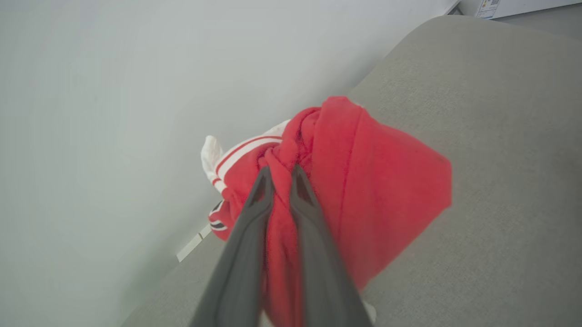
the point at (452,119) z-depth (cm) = 38.8
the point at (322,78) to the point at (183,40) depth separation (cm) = 26.0
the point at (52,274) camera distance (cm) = 43.1
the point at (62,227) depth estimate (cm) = 39.5
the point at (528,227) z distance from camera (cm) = 27.9
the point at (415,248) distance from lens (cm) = 29.8
